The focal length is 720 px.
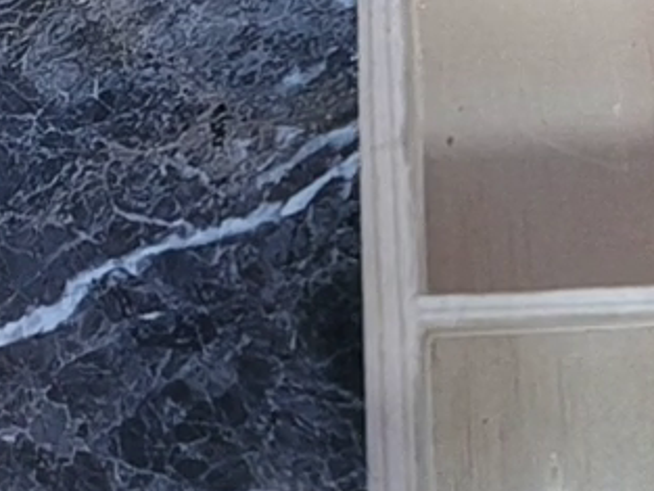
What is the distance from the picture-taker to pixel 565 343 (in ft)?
0.43

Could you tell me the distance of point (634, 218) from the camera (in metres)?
0.13

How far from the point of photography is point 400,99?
87 mm

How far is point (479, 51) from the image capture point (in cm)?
14.2

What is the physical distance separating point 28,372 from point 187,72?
3.85 inches

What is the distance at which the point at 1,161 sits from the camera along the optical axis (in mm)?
210

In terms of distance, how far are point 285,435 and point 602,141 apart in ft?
0.33

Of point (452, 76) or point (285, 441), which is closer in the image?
point (452, 76)

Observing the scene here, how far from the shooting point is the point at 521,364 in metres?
0.13

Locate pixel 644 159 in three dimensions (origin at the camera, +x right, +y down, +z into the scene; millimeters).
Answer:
(63, -17, 133)

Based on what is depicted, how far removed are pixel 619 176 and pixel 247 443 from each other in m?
0.11

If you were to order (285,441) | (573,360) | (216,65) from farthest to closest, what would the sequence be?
1. (216,65)
2. (285,441)
3. (573,360)

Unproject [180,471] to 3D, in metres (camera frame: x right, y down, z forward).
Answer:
(-0.038, 0.058, 0.177)

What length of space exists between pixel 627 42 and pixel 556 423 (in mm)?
80

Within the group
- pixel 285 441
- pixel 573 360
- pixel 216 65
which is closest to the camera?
pixel 573 360

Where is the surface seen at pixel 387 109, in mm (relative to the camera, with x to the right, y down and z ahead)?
(7, -17, 87)

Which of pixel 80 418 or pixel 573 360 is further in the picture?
pixel 80 418

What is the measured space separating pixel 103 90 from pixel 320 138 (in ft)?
0.23

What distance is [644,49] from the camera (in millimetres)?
136

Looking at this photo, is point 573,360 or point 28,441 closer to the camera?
point 573,360

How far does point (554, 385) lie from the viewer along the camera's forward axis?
0.13 metres

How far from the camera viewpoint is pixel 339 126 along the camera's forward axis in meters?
0.18

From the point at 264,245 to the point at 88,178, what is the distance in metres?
0.06
